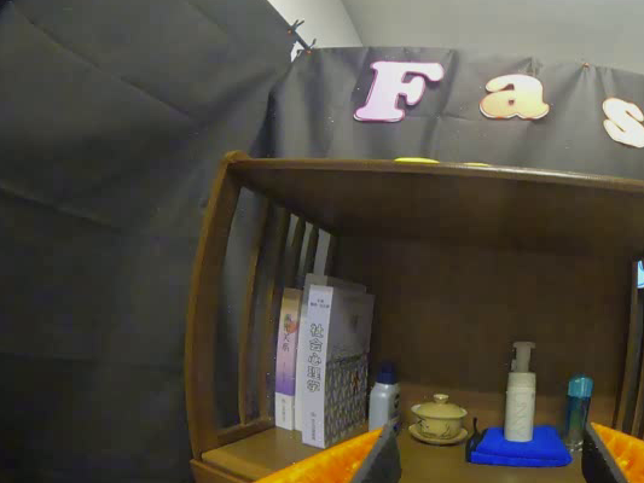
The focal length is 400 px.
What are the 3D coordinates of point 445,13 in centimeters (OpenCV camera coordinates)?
(62.9, -177.3, 218.1)

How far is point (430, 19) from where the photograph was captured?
228.6 centimetres

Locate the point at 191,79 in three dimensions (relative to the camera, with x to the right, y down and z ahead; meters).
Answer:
(-0.463, -0.552, 1.094)

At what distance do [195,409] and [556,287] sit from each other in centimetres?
57.7

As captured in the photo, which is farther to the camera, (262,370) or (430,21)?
(430,21)

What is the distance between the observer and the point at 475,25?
2.168 metres

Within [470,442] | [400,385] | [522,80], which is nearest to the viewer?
[470,442]

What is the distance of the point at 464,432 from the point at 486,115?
43.31 inches

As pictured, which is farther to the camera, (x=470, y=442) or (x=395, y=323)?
(x=395, y=323)

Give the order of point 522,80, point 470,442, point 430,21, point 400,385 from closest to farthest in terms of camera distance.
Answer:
point 470,442
point 400,385
point 522,80
point 430,21

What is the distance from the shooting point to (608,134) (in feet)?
3.333

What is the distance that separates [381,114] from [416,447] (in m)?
1.123

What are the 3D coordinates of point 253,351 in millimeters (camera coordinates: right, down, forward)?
(-102, 162, 514)

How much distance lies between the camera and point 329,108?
1305mm

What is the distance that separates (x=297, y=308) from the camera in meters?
0.555

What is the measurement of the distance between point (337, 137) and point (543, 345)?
97.4cm

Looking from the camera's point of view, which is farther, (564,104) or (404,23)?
(404,23)

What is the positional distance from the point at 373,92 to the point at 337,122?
185 mm

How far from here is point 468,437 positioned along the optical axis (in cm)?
51.1

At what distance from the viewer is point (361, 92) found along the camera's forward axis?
4.324 feet

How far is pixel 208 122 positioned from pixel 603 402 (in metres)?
1.289

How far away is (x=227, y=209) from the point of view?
44.7 centimetres

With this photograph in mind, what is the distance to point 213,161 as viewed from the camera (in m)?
1.167
